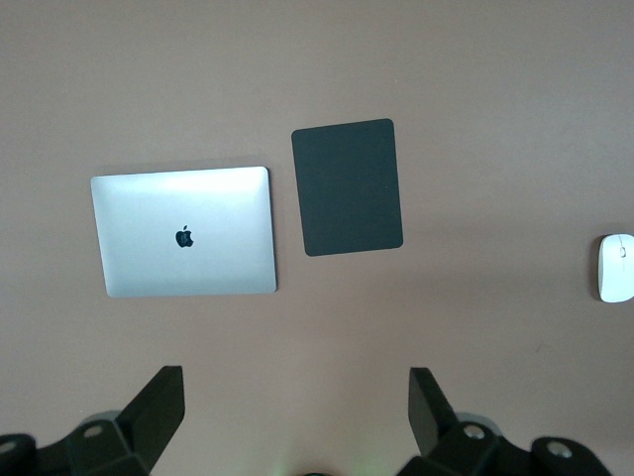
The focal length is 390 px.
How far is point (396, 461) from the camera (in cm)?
70.4
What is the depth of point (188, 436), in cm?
72.0
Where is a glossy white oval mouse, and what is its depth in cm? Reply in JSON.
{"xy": [617, 247], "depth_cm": 59.9}
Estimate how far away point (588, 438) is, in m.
0.677
